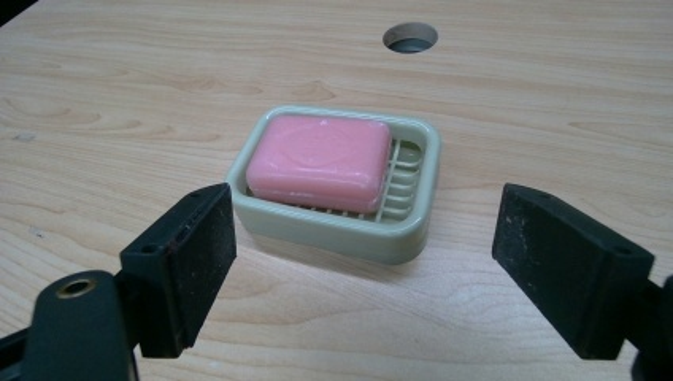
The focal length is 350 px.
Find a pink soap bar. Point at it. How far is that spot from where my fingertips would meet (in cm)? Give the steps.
Where the fingertips would meet: at (363, 210), depth: about 11.2 cm
Pink soap bar: at (319, 162), depth: about 19.0 cm
Ahead = object depth - fingertip depth = 19.0 - 11.2 = 7.8 cm
Right of the fingertips: about -1.8 cm
Down from the fingertips: about -2.2 cm
Total distance = sqrt(ahead^2 + right^2 + down^2) = sqrt(7.8^2 + (-1.8)^2 + (-2.2)^2) = 8.3 cm
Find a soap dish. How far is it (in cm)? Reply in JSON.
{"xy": [338, 221], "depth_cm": 18.2}
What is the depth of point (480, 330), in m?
0.17
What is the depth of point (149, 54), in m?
0.37
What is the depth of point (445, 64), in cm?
28.8
